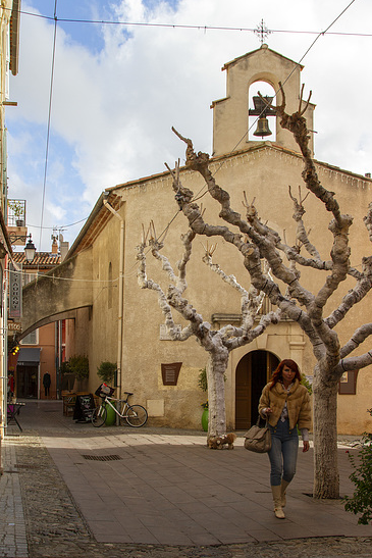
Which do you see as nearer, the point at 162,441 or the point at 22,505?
the point at 22,505

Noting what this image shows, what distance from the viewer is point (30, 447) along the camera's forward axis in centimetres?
1410

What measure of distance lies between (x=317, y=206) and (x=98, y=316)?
350 inches

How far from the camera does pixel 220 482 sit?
9.79 metres

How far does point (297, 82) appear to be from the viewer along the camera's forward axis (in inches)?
788

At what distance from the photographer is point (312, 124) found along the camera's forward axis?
2043 cm

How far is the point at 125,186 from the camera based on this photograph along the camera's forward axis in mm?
20170

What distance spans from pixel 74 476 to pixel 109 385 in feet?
33.2

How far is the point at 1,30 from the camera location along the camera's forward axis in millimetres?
12461

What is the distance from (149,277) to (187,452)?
295 inches

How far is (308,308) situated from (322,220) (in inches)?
538

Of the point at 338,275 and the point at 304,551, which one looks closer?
the point at 304,551

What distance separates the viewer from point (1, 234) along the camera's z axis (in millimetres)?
9620

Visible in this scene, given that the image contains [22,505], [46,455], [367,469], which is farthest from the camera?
[46,455]

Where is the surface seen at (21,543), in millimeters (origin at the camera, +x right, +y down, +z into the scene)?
(-1436, 2309, 5744)

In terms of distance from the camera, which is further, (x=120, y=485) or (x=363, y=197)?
(x=363, y=197)

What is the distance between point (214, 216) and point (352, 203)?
4.68 meters

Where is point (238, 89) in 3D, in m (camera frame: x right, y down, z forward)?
(1.53, -5.48, 19.31)

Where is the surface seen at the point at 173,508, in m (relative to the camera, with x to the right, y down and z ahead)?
(-0.15, 2.75, 7.87)

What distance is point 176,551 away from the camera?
6.06m

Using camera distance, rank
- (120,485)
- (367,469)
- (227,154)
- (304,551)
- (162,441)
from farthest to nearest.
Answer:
(227,154)
(162,441)
(120,485)
(304,551)
(367,469)

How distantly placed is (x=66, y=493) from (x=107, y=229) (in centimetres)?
1514

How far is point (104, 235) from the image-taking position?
2368 centimetres
